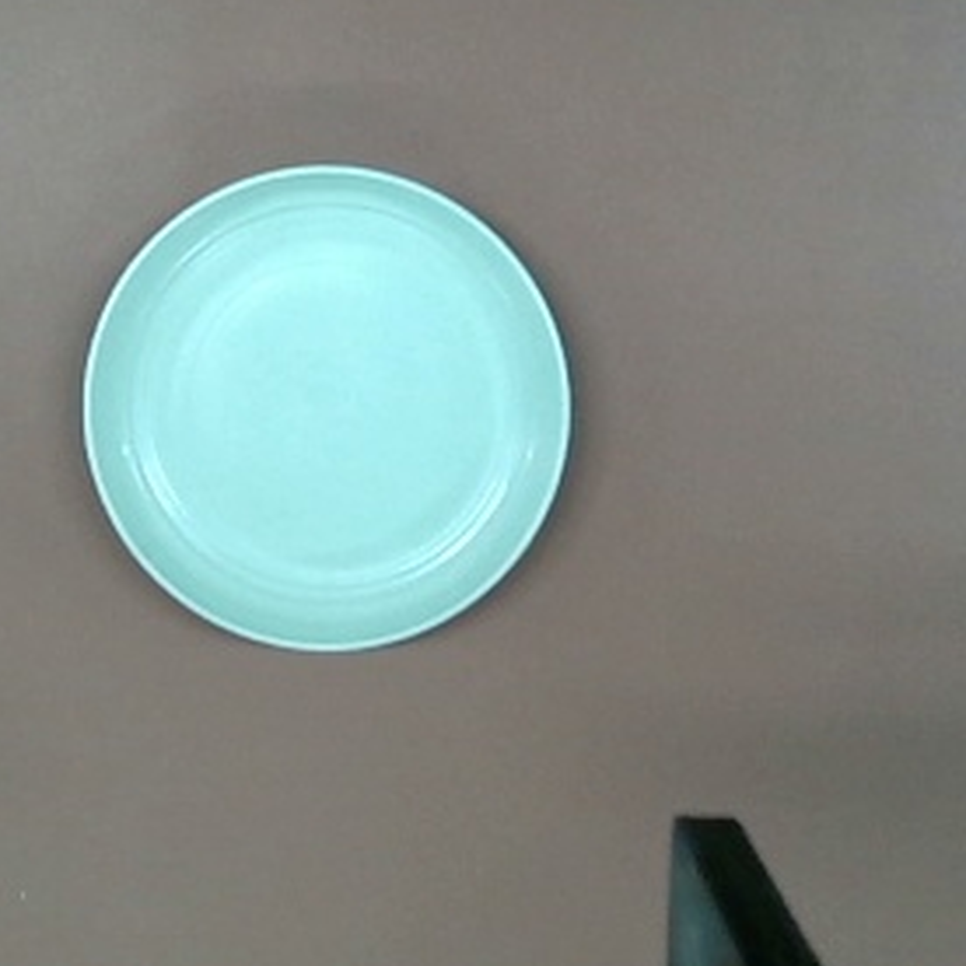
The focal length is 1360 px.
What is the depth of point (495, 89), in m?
0.57
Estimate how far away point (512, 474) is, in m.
0.57
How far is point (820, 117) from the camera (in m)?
0.56
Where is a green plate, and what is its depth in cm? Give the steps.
Pixel: (327, 407)
Edges: (155, 236), (499, 580)
Size in pixels = sqrt((499 - 155)^2 + (580 - 236)^2) = 486 px
Physical size ≈ 20.0 cm
Depth = focal length * physical size / size in pixels = 1360 * 20.0 / 486 = 56.0 cm
